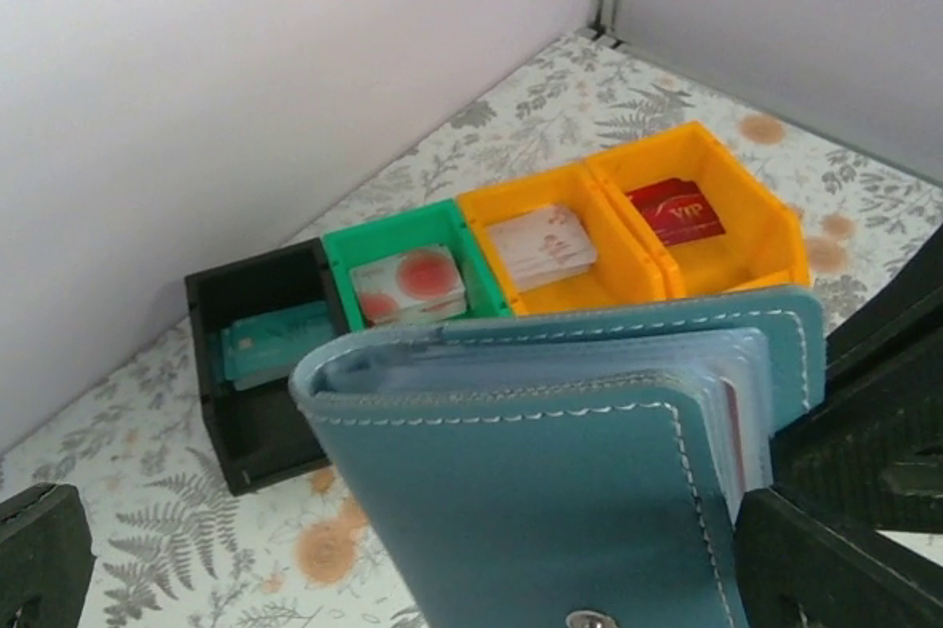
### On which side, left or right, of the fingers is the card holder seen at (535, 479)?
Right.

